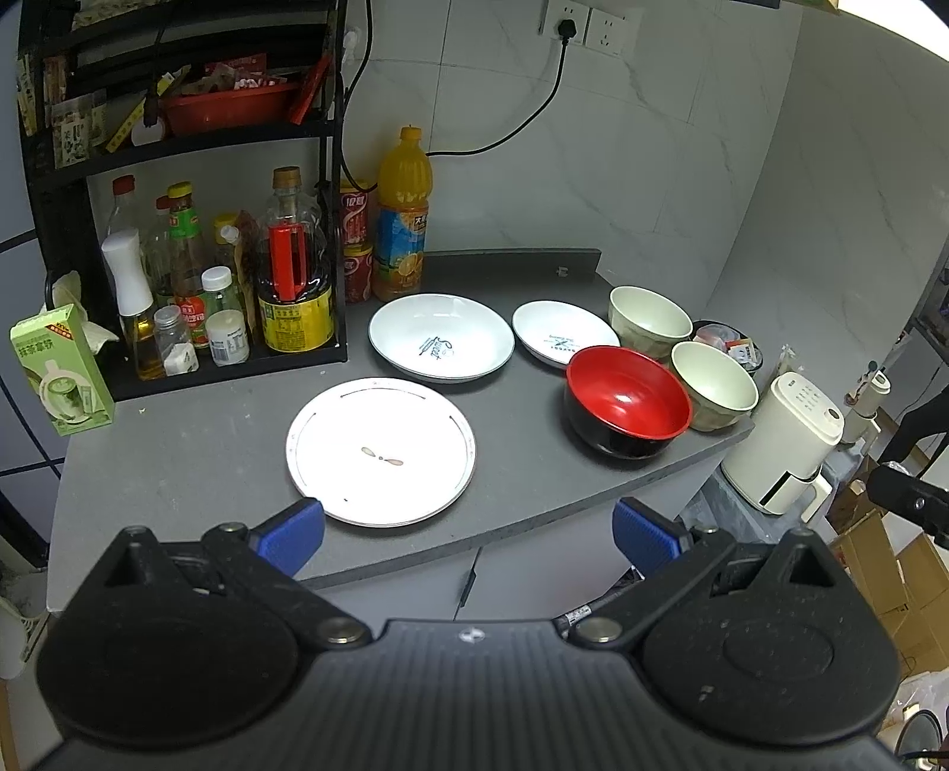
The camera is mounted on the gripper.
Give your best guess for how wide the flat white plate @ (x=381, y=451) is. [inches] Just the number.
7.8
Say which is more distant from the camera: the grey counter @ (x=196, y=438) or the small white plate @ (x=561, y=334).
small white plate
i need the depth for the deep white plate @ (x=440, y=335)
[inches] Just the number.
25.3
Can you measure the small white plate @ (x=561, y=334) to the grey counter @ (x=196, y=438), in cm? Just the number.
54.8
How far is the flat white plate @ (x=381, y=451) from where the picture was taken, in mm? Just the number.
468
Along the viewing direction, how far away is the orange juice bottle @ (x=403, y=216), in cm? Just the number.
59.5
